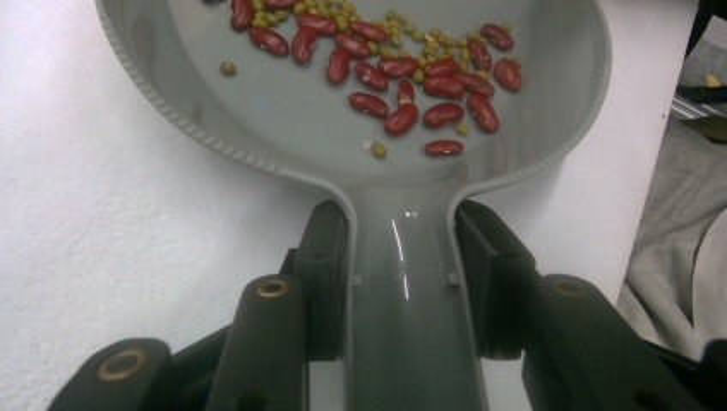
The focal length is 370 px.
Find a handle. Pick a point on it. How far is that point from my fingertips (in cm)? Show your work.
Where the fingertips would meet: pixel (395, 230), depth ≈ 11.4 cm
Handle: pixel (412, 363), depth ≈ 7.2 cm
Ahead = object depth − fingertip depth = 7.2 − 11.4 = -4.2 cm
Right of the fingertips ≈ 0.0 cm
Down from the fingertips ≈ 2.3 cm
Total distance = √(ahead² + right² + down²) = √((-4.2)² + 0.0² + 2.3²) = 4.8 cm
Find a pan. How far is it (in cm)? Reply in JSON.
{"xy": [268, 115], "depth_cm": 11.9}
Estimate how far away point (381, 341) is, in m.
0.07
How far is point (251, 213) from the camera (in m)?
0.12
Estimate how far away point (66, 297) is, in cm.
10.4
